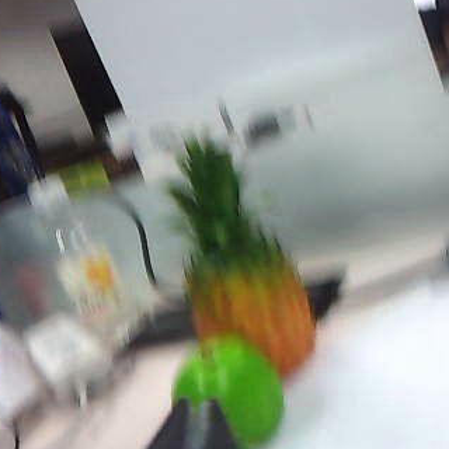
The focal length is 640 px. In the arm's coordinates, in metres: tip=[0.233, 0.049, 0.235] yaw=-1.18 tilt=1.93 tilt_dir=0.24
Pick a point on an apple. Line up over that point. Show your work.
Apple: at (236, 386)
Where the gripper would land: below the picture
Gap right in the picture: about -0.073 m
Gap up in the picture: about 0.318 m
Picture right, in the arm's axes = (cos(yaw), sin(yaw)) = (cos(-1.18), sin(-1.18)) = (0.381, -0.925)
Picture up, in the arm's axes = (-sin(yaw), cos(yaw)) = (0.925, 0.381)
Move = gap right * picture right + gap up * picture up = -0.073 * (0.381, -0.925) + 0.318 * (0.925, 0.381) = (0.266, 0.189) m
Goal = tip + move = (0.233, 0.049) + (0.266, 0.189) = (0.499, 0.238) m
Length of the move = sqrt(0.266^2 + 0.189^2) = 0.326 m
Lined up already (within 0.02 m)? 0.326 >= 0.02, so no
